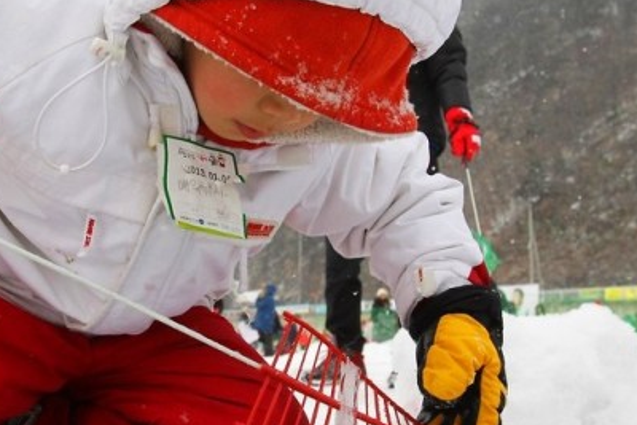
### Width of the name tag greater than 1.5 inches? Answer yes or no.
Yes.

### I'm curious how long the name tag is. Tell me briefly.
The maximum extent of the name tag is roughly 3.4 inches.

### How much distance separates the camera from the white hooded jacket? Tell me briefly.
From the lens, the white hooded jacket is about 30.0 inches away.

